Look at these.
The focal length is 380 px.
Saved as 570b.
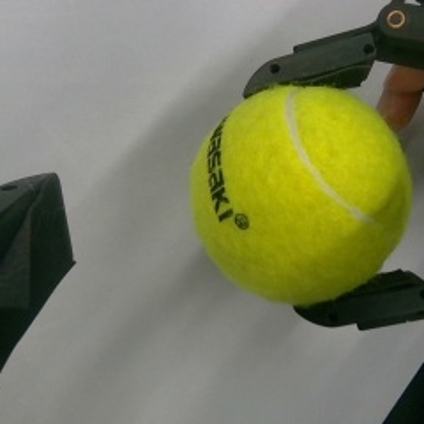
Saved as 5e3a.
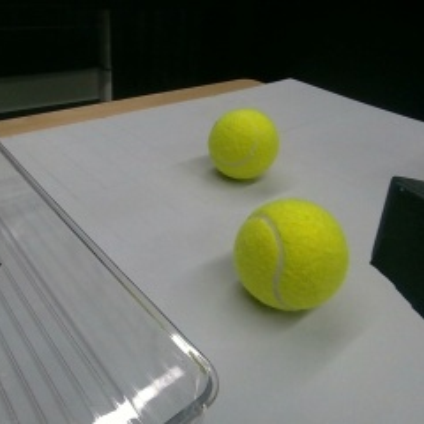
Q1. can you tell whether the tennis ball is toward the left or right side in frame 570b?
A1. right

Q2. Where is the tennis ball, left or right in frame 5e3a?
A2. right

